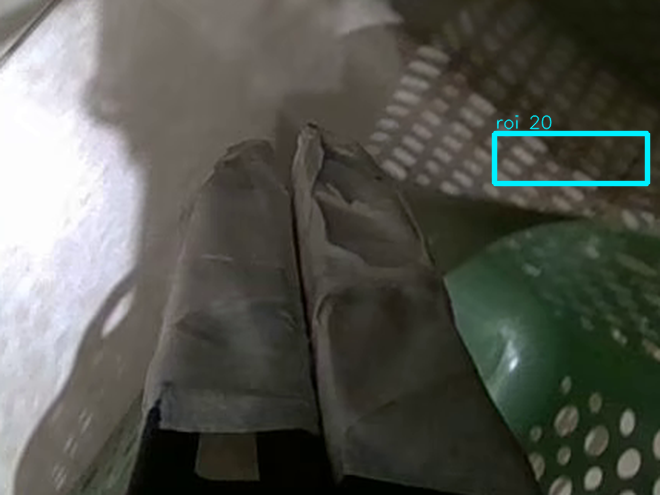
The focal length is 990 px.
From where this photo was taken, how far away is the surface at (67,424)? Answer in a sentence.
It's about 23.3 inches away.
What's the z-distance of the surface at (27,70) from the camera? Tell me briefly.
Approximately 21.3 inches.
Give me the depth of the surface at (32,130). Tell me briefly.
Estimated at 21.6 inches.
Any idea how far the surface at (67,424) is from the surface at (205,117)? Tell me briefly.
8.1 inches or so.
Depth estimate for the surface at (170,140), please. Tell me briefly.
Looks like 22.5 inches.
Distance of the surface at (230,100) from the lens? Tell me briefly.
Close to 22.6 inches.
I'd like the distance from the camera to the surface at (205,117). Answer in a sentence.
I'd say 22.6 inches.
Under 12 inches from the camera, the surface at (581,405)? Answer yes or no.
no
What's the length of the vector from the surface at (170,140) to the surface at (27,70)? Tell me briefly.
~3.6 inches
